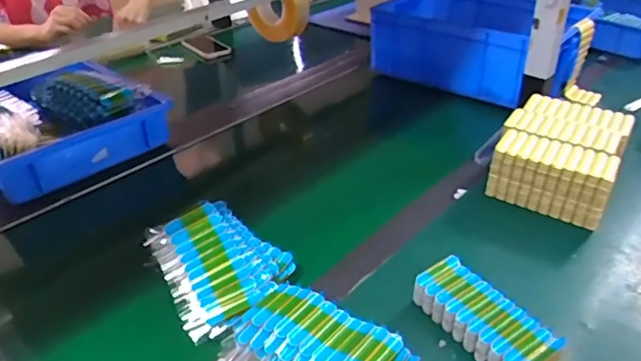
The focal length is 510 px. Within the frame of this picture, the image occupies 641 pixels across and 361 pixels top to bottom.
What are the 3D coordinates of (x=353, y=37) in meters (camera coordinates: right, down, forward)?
(0.099, -0.427, 1.528)

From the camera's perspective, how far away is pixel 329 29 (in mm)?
1551

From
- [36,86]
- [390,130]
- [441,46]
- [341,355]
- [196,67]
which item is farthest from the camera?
[196,67]

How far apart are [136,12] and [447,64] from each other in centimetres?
89.1

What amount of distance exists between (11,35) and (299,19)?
2.616 ft

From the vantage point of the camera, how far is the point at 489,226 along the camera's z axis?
28.61 inches

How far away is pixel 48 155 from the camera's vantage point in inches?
30.22

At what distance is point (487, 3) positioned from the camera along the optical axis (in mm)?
1278

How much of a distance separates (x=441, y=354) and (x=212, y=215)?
308 millimetres

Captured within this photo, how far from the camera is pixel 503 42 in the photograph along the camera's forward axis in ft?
3.24

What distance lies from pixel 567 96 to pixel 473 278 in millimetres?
697

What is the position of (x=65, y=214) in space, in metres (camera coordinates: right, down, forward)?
(-0.429, 0.057, 0.882)

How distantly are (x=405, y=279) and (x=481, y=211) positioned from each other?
7.53 inches

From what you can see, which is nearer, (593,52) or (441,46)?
(441,46)

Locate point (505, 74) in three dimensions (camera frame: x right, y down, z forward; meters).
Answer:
(0.373, -0.214, 1.019)

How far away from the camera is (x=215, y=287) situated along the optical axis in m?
0.56

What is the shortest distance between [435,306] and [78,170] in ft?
1.91

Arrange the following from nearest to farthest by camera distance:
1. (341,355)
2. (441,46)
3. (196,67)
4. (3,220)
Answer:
(341,355) < (3,220) < (441,46) < (196,67)

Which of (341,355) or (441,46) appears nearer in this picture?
(341,355)

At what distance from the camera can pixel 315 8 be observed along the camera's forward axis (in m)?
1.81

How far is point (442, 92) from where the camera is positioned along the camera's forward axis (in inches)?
45.22

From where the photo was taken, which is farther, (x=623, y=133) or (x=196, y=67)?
(x=196, y=67)

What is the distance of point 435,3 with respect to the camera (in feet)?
4.38
